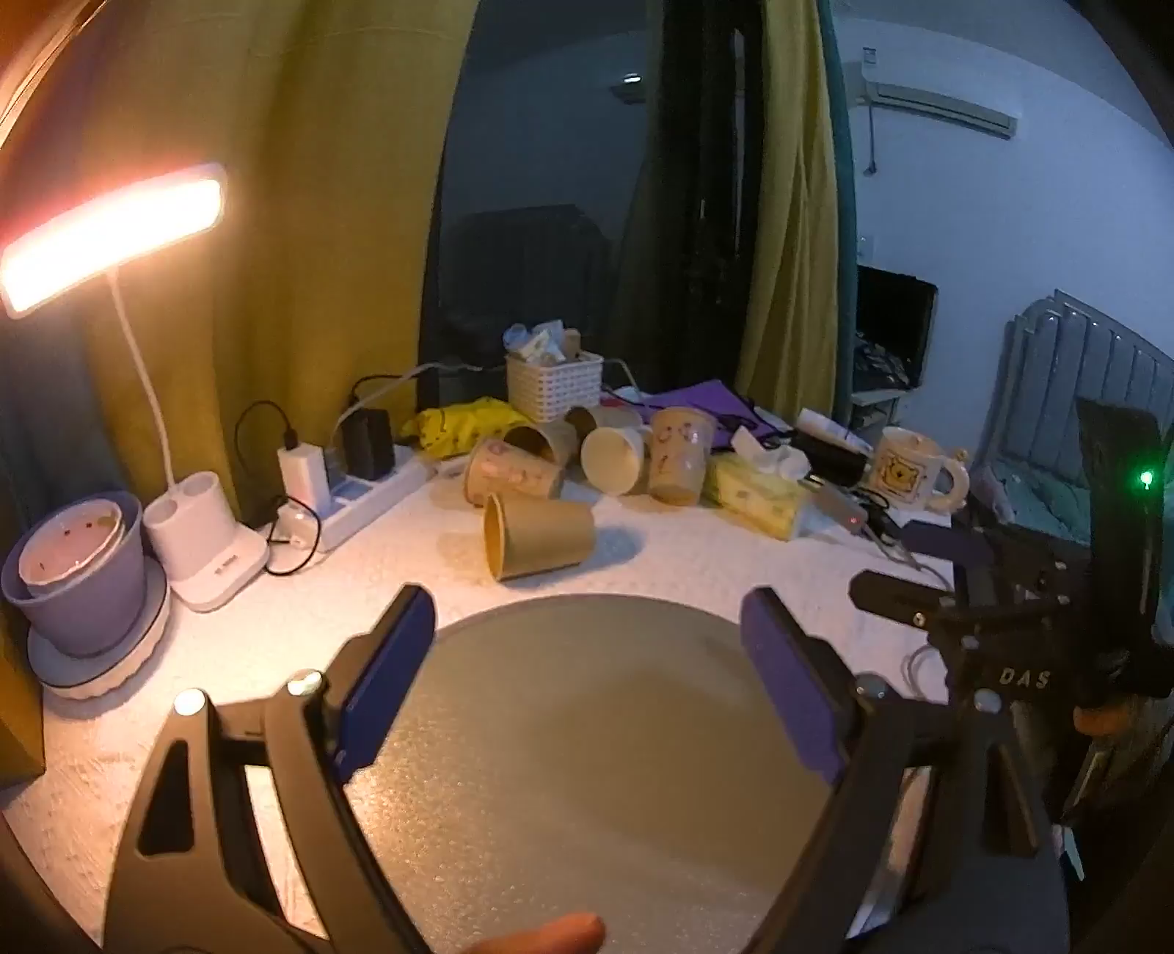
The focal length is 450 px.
Pick the white basket at (540, 392) as your reference: is the desk lamp to the left or to the right in the frame?
Answer:
Left
If the desk lamp stays put, does the white basket at (540, 392) need a nudge closer to the camera or farther from the camera to meet it?
Answer:
Closer
With the desk lamp as the reference, is the cup to its left or right in the image?
Answer:
Right
With the gripper fingers opening to 3.1 centimeters, is the cup narrow enough to fit between them? (Y/N)
Answer:
N
On screen, must the desk lamp move down or up to reach the white basket at (540, 392)?
Answer:
Up
For a robot that picked up the power strip, which way would it carry it to reach the white basket at (540, 392), left or right in the frame?
Answer:
Right
